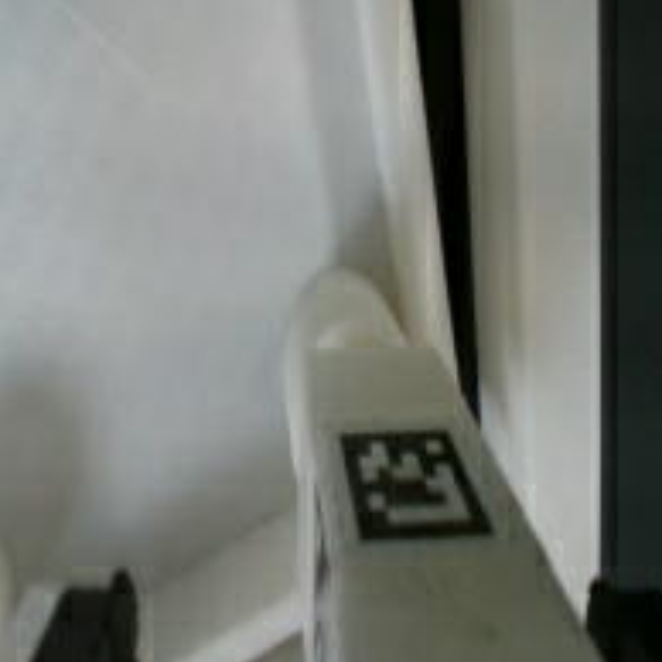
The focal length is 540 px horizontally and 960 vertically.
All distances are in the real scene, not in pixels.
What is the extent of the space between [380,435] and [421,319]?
0.180 ft

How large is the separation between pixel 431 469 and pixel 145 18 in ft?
0.315

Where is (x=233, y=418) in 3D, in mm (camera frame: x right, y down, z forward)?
(-28, 14, 154)

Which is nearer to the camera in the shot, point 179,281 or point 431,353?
point 431,353

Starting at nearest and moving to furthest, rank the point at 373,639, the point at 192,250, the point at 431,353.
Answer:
1. the point at 373,639
2. the point at 431,353
3. the point at 192,250

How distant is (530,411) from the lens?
0.138 meters

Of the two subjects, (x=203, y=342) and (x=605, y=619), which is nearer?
(x=605, y=619)

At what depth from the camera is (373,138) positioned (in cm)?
14.7

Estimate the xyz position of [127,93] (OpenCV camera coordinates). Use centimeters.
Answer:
(-5.1, -3.4, 13.6)

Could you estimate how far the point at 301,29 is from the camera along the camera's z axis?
14.0 centimetres

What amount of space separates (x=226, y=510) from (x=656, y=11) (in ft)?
0.484

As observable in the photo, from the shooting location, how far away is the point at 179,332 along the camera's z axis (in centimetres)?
14.8

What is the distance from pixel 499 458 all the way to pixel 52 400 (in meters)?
0.125

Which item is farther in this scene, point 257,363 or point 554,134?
point 257,363

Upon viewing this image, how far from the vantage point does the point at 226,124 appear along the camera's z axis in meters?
0.141

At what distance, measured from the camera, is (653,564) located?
0.190m

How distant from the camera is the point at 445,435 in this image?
0.312 feet

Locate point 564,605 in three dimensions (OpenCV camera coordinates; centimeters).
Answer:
(3.0, 2.0, 6.9)

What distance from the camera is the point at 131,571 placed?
158mm

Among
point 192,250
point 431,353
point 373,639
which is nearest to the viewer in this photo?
point 373,639

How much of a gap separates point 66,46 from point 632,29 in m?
0.152

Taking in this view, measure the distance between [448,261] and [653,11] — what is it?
6.9 cm

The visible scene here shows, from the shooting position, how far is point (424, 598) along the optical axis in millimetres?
69
